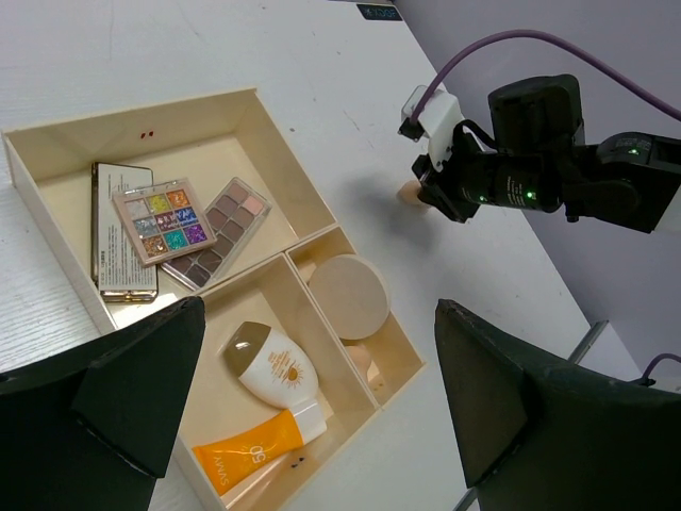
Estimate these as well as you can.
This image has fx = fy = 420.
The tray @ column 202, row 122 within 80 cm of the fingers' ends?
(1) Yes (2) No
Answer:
1
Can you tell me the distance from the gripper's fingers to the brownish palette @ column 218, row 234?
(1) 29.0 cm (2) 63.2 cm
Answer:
1
